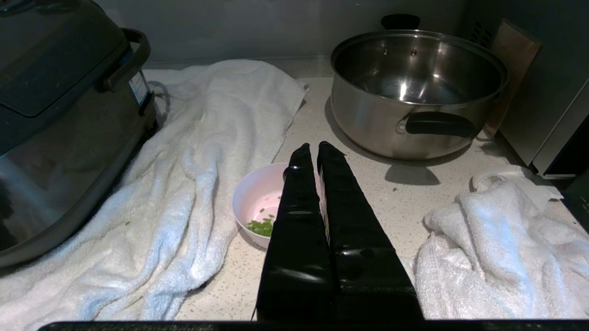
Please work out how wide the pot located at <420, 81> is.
around 0.204 m
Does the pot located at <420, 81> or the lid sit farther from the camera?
the pot
